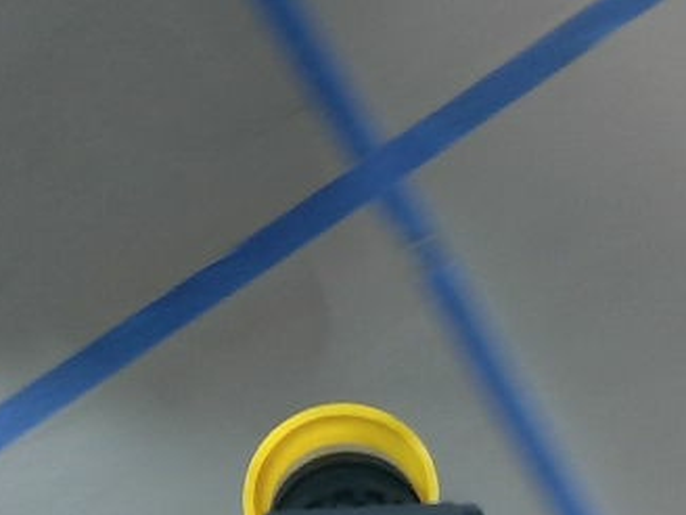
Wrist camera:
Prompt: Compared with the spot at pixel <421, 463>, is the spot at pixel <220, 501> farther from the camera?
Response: yes

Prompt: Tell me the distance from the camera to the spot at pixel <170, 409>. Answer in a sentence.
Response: I'd estimate 25.1 cm.

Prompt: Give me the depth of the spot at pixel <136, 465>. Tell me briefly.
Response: Depth: 25.0 cm.

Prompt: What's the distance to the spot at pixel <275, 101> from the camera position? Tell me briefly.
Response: Looks like 25.0 cm.

